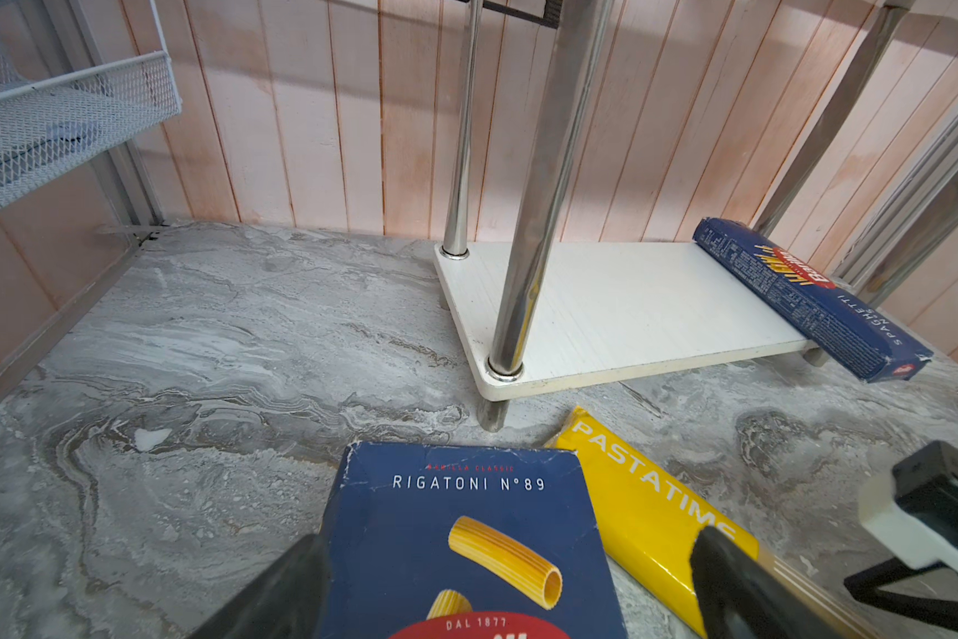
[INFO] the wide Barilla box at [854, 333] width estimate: 6.4 centimeters
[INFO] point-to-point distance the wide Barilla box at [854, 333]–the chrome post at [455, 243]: 40.1 centimeters
